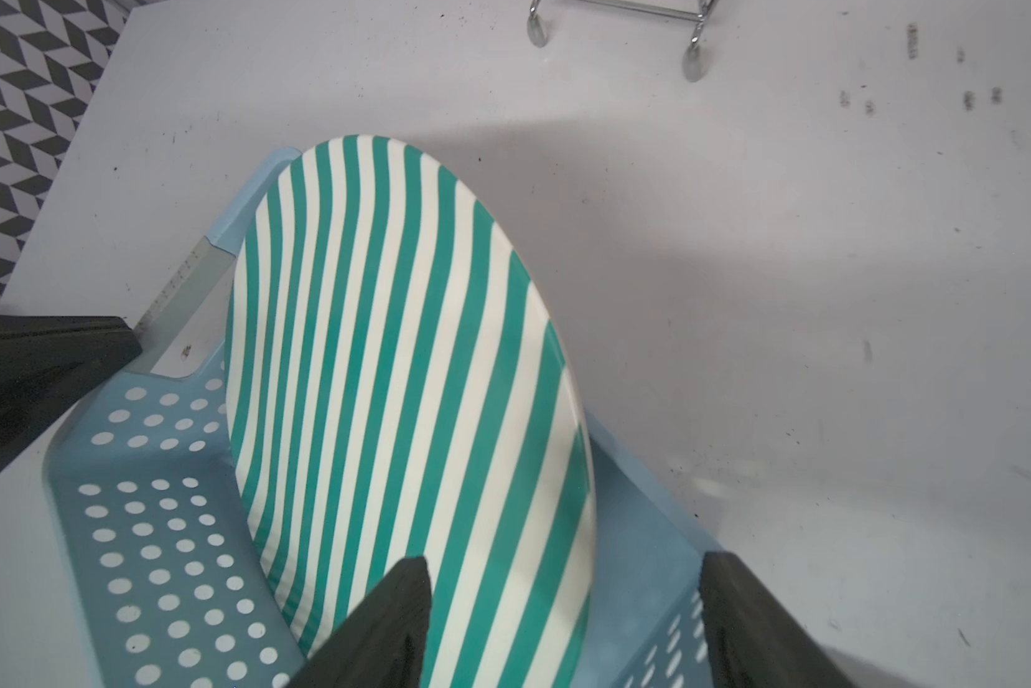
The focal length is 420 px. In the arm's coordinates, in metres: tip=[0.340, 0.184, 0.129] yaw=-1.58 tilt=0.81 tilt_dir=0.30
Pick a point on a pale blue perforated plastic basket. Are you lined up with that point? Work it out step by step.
Pale blue perforated plastic basket: at (182, 616)
Spot straight below the gripper: (561, 542)
Offset right in the picture ≈ -0.200 m
Offset up in the picture ≈ -0.047 m
Picture right, in the arm's axes = (cos(yaw), sin(yaw)) = (cos(-1.58), sin(-1.58)) = (-0.009, -1.000)
Picture up, in the arm's axes = (-sin(yaw), cos(yaw)) = (1.000, -0.009)
Move = offset right · picture right + offset up · picture up = -0.200 · (-0.009, -1.000) + (-0.047) · (1.000, -0.009) = (-0.045, 0.200) m
New position = tip + move = (0.340, 0.184) + (-0.045, 0.200) = (0.295, 0.384) m
Length of the move = √((-0.045)² + 0.200²) = 0.205 m
Lined up (within 0.02 m)? 0.205 ≥ 0.02, so no
